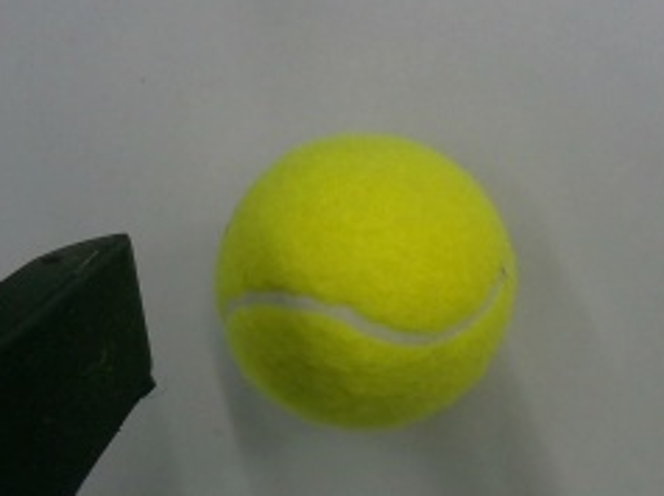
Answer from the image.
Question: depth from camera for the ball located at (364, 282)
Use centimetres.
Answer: 10.8

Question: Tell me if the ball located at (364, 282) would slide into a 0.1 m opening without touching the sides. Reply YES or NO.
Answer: YES

